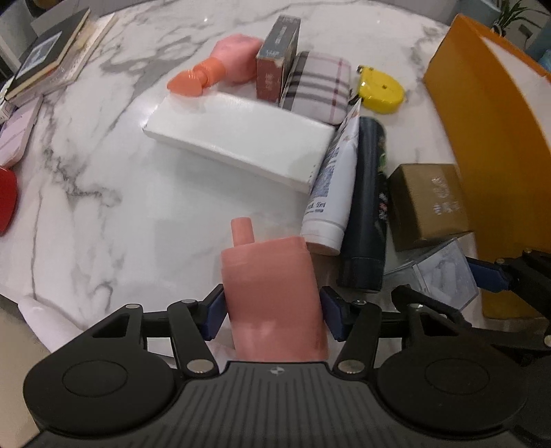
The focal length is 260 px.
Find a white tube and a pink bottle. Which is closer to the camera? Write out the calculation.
White tube: pixel (332, 186), depth ≈ 16.3 cm
Pink bottle: pixel (272, 296), depth ≈ 12.3 cm
Depths: 12.3 < 16.3
Closer: pink bottle
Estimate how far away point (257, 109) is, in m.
0.193
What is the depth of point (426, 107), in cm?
24.4
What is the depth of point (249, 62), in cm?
20.9
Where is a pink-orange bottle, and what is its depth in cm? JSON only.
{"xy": [214, 69], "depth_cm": 19.0}
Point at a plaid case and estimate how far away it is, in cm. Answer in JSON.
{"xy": [317, 86], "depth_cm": 21.5}
